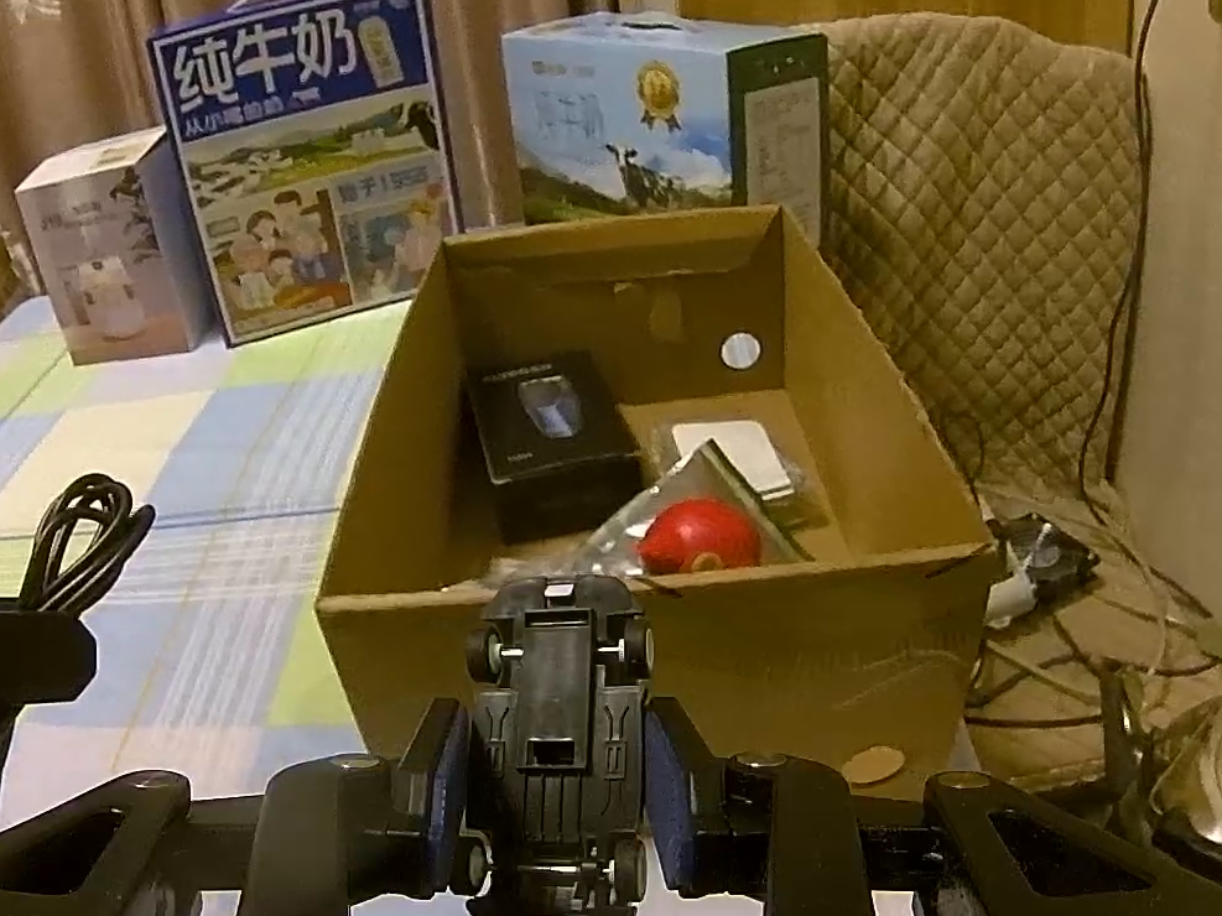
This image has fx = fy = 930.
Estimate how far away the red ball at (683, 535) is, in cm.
33.7
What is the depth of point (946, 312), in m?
0.87
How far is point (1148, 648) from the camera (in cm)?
75.9
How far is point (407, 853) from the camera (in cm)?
9.3
